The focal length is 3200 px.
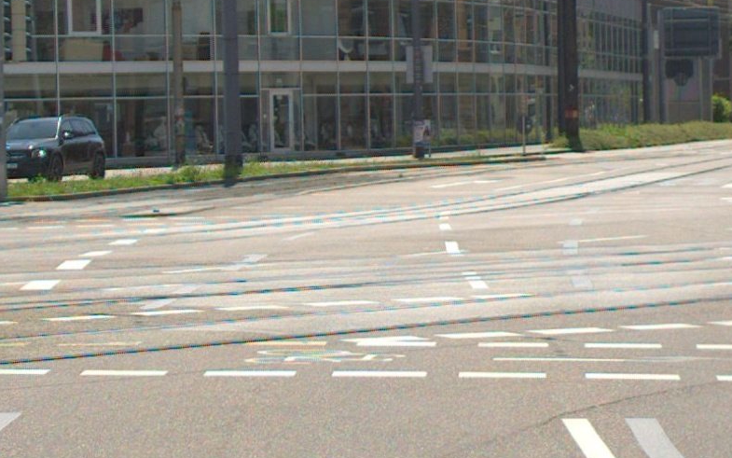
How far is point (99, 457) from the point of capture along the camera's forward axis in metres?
13.8

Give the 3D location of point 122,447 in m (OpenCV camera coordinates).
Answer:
(-1.08, 0.96, 14.13)

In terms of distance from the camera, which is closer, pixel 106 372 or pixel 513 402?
pixel 513 402

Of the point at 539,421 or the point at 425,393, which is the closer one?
the point at 539,421

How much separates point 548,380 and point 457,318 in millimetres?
3939

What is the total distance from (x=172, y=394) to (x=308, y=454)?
2693mm

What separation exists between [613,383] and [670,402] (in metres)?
0.89

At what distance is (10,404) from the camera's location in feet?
52.1

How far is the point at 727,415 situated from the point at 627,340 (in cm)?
370

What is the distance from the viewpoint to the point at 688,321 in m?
20.8

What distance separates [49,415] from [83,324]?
5.73 meters

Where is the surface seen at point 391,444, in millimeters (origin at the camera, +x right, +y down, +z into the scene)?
(112, 959, 14327)

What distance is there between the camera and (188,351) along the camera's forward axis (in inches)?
736

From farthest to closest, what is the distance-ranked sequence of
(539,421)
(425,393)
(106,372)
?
1. (106,372)
2. (425,393)
3. (539,421)

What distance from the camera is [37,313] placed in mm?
22416

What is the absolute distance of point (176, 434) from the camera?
48.1 feet

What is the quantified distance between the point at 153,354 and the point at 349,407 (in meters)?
3.01

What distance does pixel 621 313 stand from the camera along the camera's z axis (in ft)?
70.2

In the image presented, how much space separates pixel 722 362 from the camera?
59.6 feet

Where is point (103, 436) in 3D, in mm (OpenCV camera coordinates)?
(-1194, 939, 14565)

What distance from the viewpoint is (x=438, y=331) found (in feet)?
65.5

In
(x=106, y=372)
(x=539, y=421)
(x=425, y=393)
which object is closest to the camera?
(x=539, y=421)
